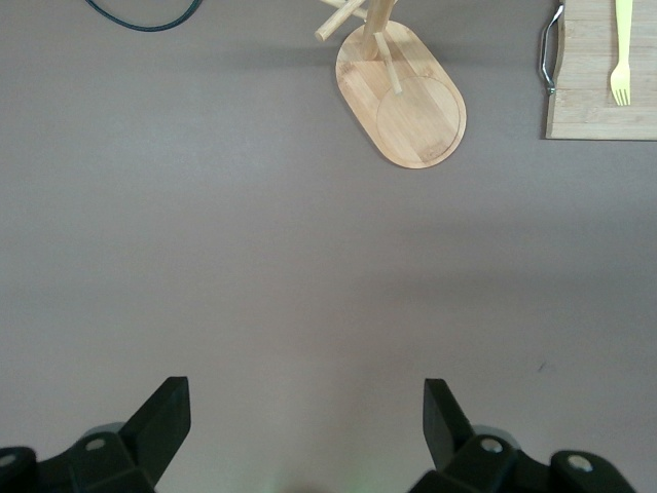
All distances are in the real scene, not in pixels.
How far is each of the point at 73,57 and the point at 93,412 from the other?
0.560 m

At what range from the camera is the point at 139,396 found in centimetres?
65.8

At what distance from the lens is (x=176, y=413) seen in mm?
139

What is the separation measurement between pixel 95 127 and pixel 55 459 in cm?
60.0

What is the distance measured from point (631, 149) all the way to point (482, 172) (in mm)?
221

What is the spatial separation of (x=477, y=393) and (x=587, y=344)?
0.192m

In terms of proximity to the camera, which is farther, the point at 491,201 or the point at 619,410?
the point at 619,410

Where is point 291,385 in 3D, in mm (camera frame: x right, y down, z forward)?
(-61, 228, 650)

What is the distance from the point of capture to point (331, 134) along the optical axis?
0.586 m

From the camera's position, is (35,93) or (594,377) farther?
(594,377)

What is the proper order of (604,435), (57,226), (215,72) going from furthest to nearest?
(604,435) → (57,226) → (215,72)

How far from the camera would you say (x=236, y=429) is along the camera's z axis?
66.4 centimetres

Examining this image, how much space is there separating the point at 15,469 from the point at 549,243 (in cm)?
66.1

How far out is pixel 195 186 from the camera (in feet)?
1.970

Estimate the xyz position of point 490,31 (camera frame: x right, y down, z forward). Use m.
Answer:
(0.229, -0.304, 0.559)

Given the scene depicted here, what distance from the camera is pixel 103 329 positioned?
63.9cm

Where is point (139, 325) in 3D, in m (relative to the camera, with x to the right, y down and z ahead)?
(-0.304, 0.126, 0.637)

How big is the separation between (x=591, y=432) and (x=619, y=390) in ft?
0.279

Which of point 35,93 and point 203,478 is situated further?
point 203,478

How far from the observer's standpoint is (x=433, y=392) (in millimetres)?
137

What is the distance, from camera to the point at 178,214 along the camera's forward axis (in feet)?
1.994

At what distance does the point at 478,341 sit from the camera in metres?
0.633

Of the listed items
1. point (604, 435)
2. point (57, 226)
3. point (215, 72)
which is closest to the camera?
point (215, 72)
